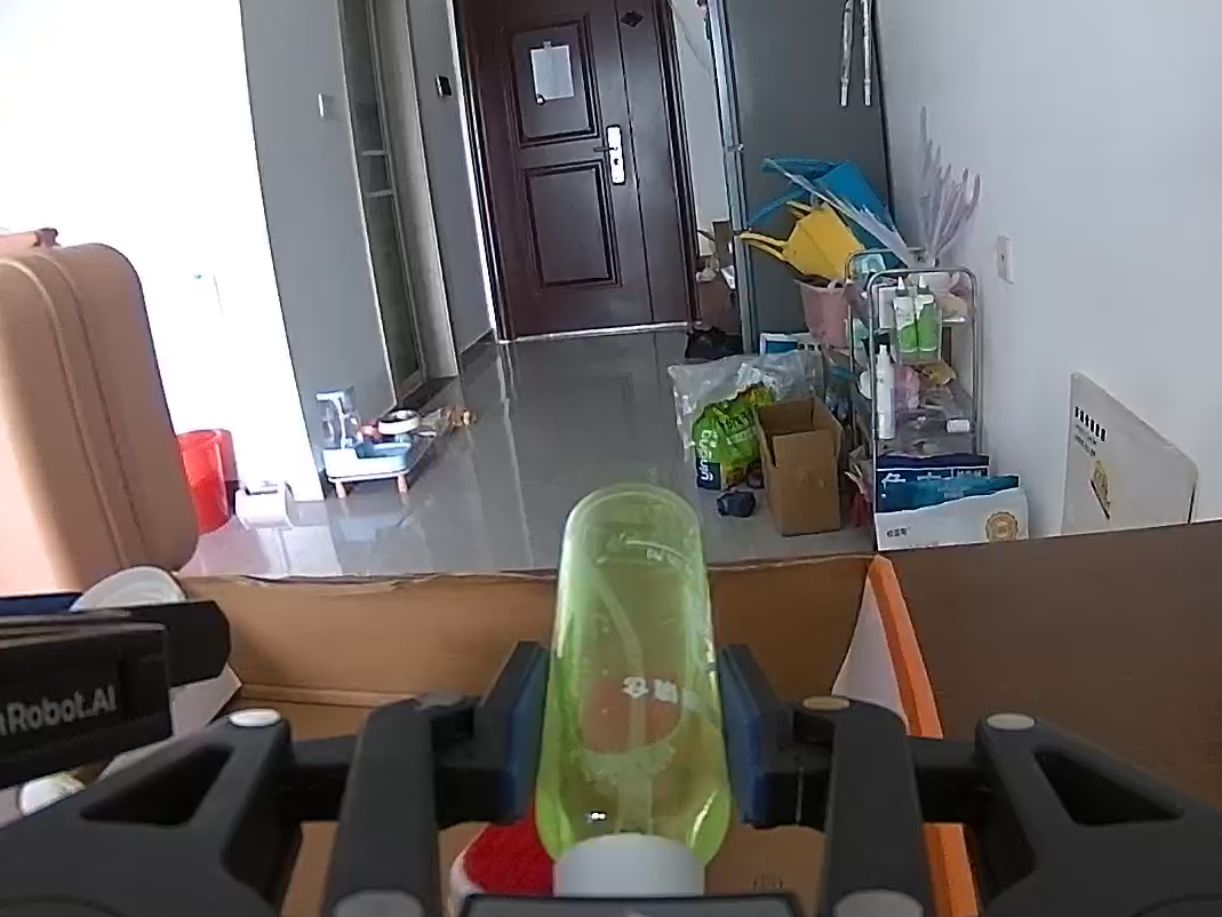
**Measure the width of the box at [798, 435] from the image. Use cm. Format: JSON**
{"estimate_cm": 19.4}

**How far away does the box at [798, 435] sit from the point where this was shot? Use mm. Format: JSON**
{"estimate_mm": 2084}

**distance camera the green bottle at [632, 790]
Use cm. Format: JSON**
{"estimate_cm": 10.8}

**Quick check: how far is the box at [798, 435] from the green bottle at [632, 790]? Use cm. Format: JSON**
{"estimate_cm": 202.1}

